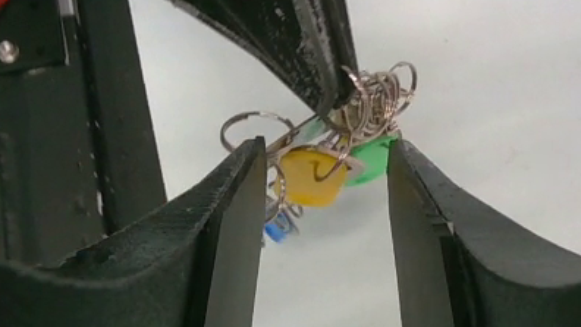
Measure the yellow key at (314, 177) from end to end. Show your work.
Actual size: about 2.0 cm
Endpoints: (285, 177), (346, 177)
Size in pixels = 346 - 285 = 61 px
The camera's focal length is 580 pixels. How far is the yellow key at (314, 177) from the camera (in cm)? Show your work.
Distance = focal length * actual size / size in pixels = 580 * 2.0 / 61 = 19.0 cm
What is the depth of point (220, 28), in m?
0.181
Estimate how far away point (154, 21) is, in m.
0.448
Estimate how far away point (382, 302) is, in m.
0.381
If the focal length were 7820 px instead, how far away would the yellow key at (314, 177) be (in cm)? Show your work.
Distance = focal length * actual size / size in pixels = 7820 * 2.0 / 61 = 256.4 cm
